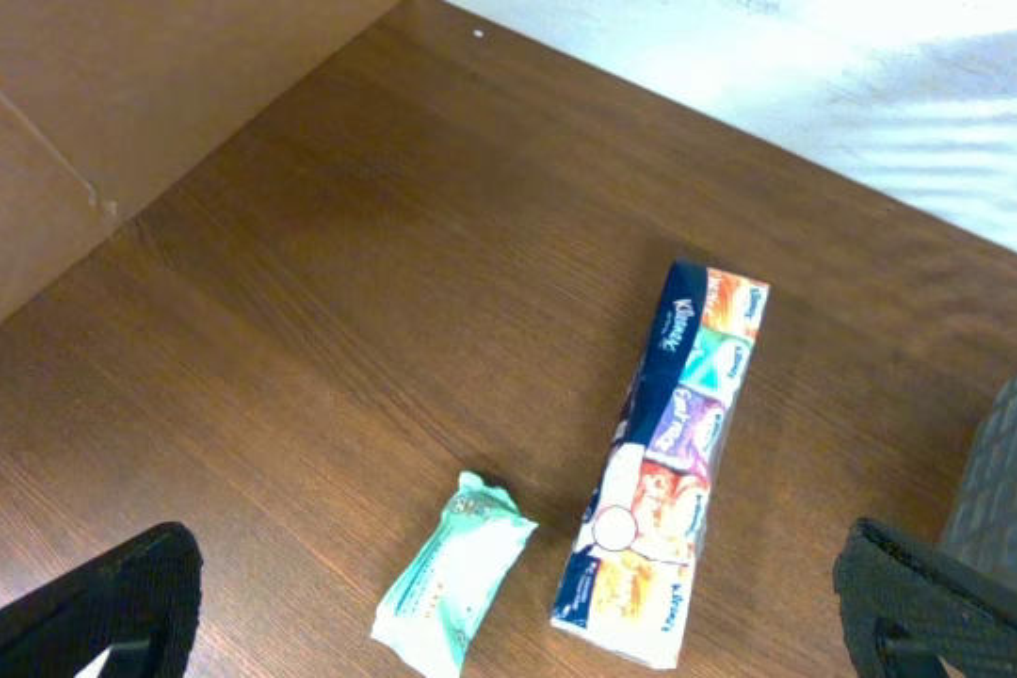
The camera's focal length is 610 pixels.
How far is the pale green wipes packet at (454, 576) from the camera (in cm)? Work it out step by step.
Physical span ≈ 5.7 cm
Endpoints: (416, 557), (494, 597)
Apparent span = √((494 - 416)² + (597 - 557)²) = 88 px
Depth = focal length · physical span / apparent span = 610 · 5.7 / 88 = 39.5 cm
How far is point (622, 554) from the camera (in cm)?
35.8
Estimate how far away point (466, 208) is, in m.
0.558
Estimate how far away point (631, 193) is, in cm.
56.3
